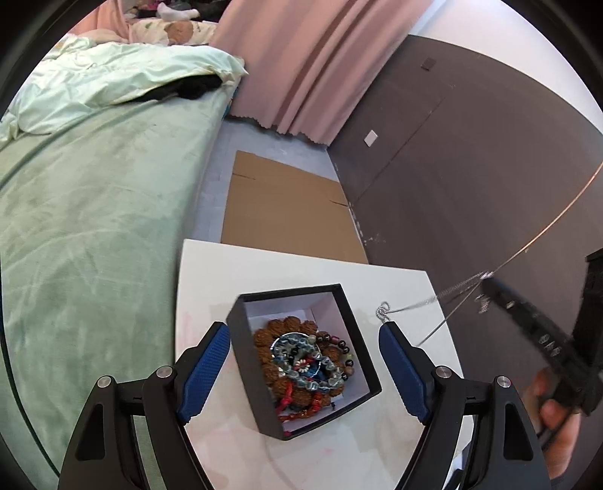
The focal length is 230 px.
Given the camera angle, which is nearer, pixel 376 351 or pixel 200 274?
pixel 200 274

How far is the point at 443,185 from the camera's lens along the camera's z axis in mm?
758

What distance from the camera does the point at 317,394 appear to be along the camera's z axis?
16.8 centimetres

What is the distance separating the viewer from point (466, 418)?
0.870ft

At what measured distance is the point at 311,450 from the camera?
170 millimetres

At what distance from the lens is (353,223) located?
4.045 ft

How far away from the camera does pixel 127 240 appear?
198 mm

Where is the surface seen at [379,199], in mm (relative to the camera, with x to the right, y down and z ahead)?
(381, -313, 1093)

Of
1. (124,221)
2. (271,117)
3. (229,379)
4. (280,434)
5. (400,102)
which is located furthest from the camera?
(271,117)

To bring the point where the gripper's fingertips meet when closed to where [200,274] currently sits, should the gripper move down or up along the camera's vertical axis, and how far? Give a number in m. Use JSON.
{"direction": "up", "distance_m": 0.021}

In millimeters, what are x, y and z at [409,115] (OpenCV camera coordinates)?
(542, -753, 926)

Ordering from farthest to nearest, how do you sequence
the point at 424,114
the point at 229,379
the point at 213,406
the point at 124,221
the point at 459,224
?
1. the point at 424,114
2. the point at 459,224
3. the point at 124,221
4. the point at 229,379
5. the point at 213,406

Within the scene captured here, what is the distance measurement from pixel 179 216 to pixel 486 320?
2.693 feet

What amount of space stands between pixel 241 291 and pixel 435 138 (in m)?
1.020

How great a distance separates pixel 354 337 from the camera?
208 millimetres

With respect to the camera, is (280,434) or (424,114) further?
(424,114)

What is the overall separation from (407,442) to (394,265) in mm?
818

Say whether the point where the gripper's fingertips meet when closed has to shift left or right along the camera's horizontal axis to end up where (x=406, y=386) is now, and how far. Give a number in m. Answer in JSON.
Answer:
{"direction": "right", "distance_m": 0.041}

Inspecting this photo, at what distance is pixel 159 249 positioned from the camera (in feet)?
0.715

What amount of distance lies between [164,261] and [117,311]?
7.7cm

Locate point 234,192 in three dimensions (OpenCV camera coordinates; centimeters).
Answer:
(-30.1, -30.6, 95.9)

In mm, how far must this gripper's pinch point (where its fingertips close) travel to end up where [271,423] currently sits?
85

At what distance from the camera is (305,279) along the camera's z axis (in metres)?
0.286

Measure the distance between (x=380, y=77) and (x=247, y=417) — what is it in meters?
1.775

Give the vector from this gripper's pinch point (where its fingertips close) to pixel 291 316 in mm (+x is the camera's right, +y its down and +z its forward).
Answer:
(-12, 24, 116)

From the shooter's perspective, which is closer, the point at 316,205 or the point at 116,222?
the point at 116,222

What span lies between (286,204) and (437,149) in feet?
2.422
